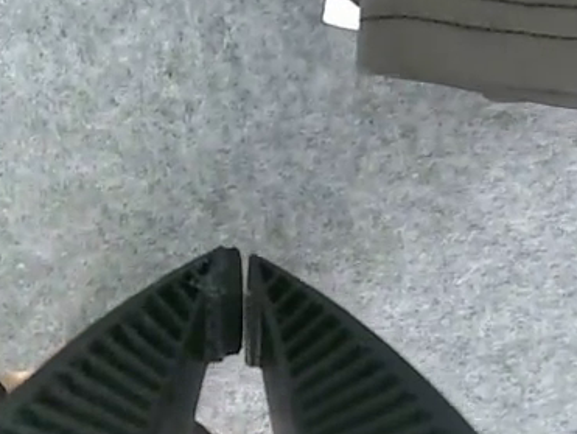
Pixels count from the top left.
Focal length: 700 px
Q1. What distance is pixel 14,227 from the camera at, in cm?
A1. 23.5cm

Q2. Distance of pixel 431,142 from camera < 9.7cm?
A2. no

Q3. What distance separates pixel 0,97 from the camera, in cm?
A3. 21.4cm

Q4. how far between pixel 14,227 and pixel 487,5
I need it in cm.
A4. 16.8cm

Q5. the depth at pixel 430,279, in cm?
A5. 24.4cm

